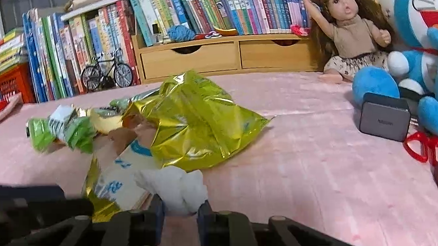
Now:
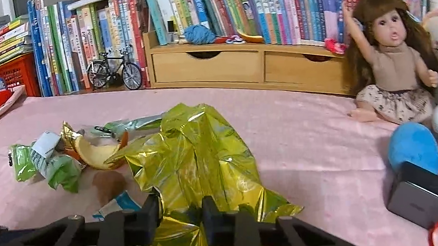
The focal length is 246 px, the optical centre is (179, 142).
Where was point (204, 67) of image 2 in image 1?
[188, 61]
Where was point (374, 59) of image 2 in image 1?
[334, 33]
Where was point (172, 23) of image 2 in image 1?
[156, 26]
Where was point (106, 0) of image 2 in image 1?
[96, 10]
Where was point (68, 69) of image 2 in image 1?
[62, 76]
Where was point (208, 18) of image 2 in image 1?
[187, 20]
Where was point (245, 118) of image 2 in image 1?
[229, 91]
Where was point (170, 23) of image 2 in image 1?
[154, 26]
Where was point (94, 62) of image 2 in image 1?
[87, 67]
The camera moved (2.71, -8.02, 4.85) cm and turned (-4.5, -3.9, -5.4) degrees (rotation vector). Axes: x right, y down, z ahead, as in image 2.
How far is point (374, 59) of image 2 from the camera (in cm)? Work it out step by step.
Match in image 1: (334, 33)
Lens distortion: too large to triangulate
Depth ≈ 31.5 cm
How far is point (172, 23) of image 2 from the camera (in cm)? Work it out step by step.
Match in image 1: (156, 26)
Lens distortion: too large to triangulate
Depth ≈ 53.2 cm
